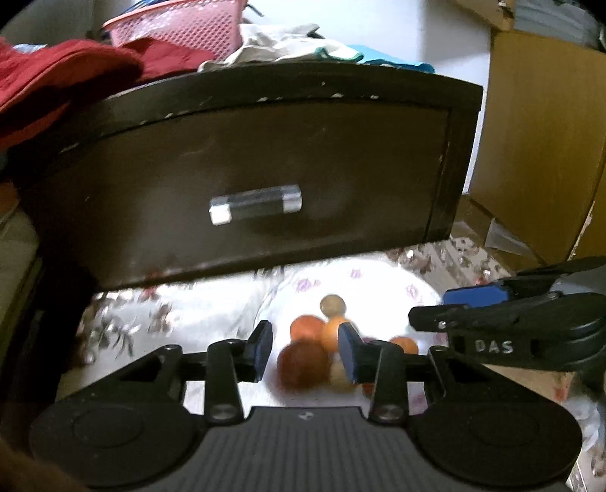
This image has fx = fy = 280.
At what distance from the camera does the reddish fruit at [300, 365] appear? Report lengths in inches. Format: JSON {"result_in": 7.7}
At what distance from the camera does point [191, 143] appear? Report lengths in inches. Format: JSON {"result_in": 8.9}
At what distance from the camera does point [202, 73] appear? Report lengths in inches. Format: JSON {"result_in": 7.3}
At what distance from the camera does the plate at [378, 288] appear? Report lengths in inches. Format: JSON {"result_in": 11.2}
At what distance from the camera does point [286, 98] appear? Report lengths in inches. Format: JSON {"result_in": 8.6}
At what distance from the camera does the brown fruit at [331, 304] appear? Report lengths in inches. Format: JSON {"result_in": 10.4}
